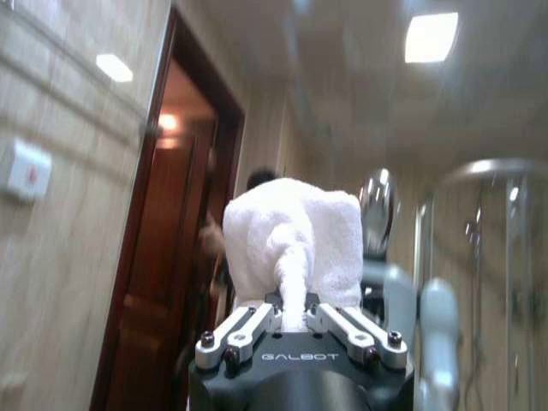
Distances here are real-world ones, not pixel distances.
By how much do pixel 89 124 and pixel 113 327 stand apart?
0.58 metres

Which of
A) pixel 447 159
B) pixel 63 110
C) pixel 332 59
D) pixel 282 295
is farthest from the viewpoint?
pixel 447 159

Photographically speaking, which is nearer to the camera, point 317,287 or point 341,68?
point 317,287

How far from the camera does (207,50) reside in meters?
1.53

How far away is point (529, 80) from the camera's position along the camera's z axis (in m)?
1.61

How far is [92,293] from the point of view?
3.222 feet

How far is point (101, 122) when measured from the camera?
1.00 meters

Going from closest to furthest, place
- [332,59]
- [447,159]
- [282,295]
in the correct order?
[282,295], [332,59], [447,159]

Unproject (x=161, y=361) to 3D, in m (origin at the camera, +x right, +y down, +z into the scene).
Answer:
(-0.708, 0.703, 1.671)

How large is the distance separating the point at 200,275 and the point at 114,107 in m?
0.94

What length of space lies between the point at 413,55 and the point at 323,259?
168.6cm

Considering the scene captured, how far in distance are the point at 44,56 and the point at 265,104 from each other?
4.380 feet

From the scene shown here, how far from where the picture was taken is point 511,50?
1.47m

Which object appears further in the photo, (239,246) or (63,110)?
(63,110)

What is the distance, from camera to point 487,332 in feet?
6.23

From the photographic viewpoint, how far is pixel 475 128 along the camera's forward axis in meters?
2.02

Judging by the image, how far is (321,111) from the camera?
7.129ft

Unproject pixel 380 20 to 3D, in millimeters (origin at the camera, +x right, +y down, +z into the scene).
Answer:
(544, -743, 1449)

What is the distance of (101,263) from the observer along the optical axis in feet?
3.31

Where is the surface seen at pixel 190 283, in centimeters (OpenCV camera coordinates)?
(-55.0, 35.8, 174.2)

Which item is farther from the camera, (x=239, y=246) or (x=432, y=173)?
(x=432, y=173)

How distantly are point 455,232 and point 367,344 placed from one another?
7.873ft

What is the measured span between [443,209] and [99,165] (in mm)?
2292
